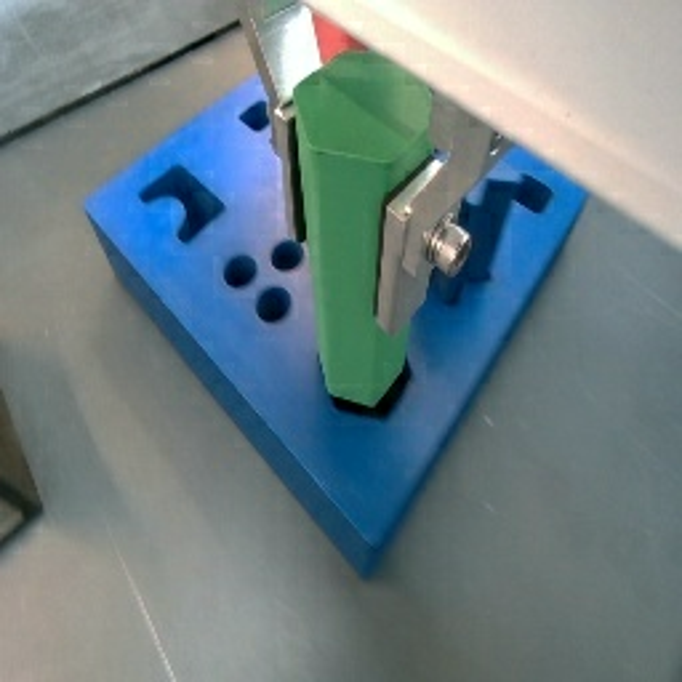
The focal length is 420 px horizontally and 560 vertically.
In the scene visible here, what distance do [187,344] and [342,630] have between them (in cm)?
13.4

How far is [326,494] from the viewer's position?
17.3 cm

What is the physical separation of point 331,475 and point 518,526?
10.8 centimetres

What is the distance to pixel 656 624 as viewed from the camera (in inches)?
7.61

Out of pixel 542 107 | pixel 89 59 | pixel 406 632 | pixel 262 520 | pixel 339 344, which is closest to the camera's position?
pixel 542 107

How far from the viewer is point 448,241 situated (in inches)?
4.49

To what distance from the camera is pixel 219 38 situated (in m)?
0.433

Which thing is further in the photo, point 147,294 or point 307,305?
point 147,294

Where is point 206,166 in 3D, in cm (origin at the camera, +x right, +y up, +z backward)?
(-8.1, 8.4, -26.5)

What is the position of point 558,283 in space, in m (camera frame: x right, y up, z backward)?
(0.154, 0.029, -0.284)

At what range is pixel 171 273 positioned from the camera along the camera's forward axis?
225 millimetres

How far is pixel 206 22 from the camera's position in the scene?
0.428 m

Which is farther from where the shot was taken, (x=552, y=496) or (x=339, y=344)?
(x=552, y=496)

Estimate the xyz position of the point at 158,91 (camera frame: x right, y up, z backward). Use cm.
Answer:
(-16.6, 17.7, -39.2)

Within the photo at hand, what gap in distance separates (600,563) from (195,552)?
0.203m

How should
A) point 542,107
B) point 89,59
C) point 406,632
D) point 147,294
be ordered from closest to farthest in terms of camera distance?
1. point 542,107
2. point 406,632
3. point 147,294
4. point 89,59

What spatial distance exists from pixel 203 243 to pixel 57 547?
141 mm

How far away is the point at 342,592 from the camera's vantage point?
0.659ft

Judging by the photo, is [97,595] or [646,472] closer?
[97,595]

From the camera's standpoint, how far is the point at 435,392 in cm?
19.2

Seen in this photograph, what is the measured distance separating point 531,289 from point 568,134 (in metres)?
0.169

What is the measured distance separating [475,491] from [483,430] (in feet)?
0.094

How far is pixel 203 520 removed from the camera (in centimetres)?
21.7
